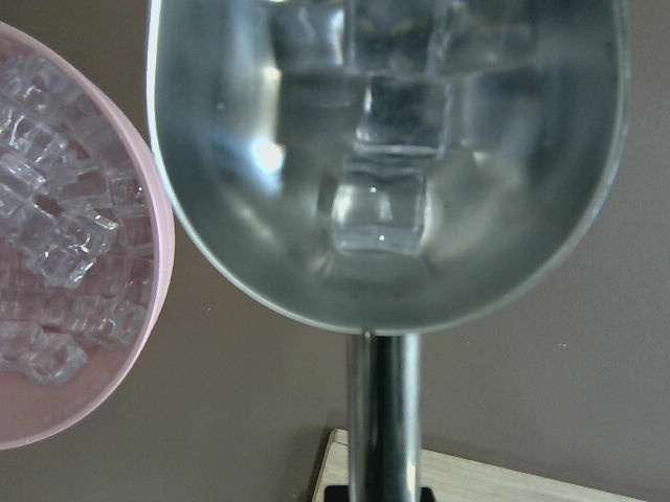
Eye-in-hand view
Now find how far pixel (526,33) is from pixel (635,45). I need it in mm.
232
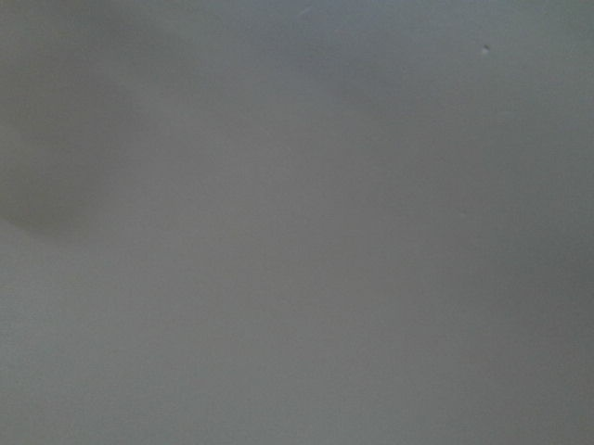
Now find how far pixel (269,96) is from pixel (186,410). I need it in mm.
231
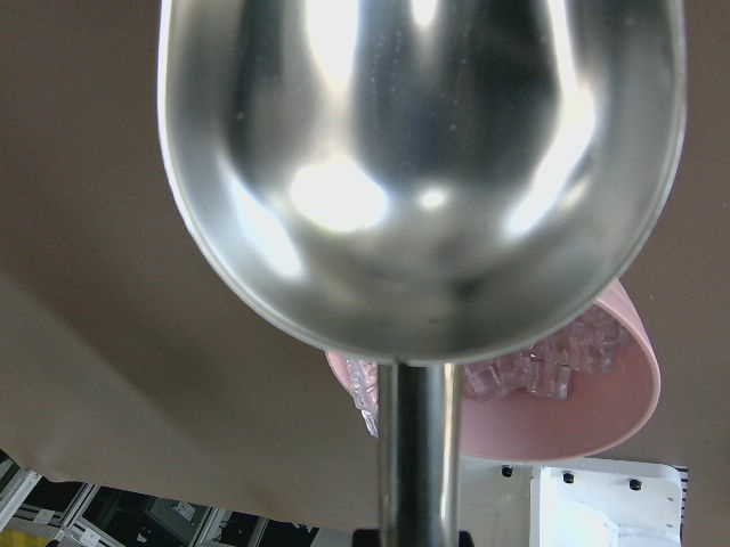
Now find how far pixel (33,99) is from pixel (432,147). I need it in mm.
401
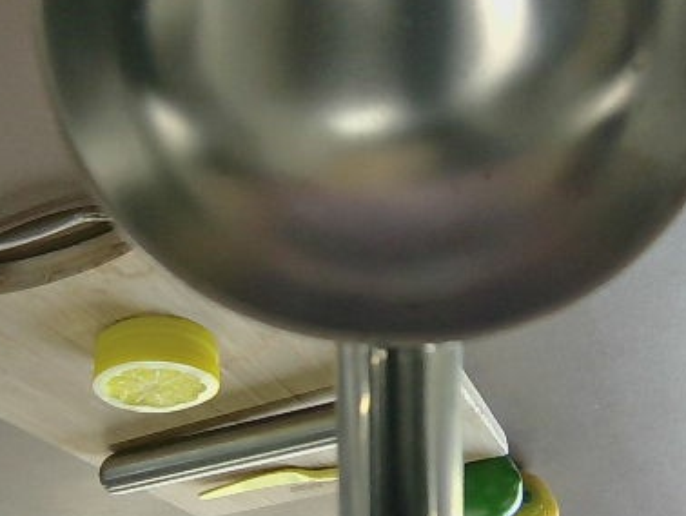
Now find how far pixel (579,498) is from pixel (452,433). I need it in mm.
674
